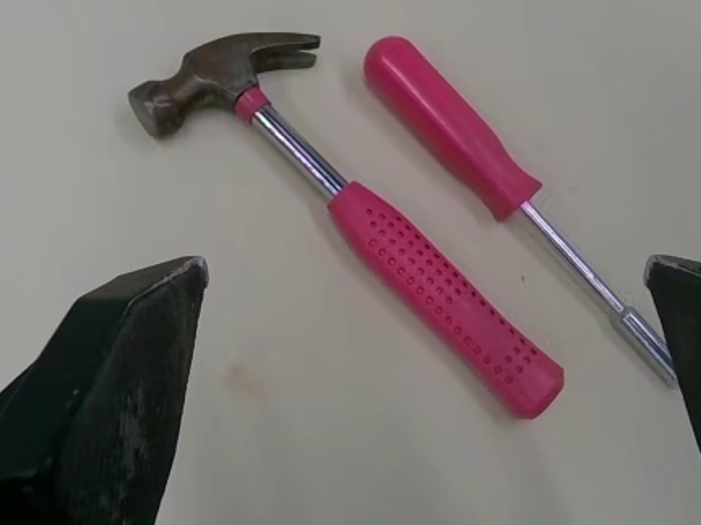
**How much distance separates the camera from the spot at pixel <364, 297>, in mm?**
around 231 mm

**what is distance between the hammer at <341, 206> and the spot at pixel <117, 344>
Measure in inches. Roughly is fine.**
around 6 in

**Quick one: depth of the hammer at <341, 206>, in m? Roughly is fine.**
around 0.23 m

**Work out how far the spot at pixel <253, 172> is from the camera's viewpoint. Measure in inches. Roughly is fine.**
around 9 in

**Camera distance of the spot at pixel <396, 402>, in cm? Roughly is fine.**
around 22 cm

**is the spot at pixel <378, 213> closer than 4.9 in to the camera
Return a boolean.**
false

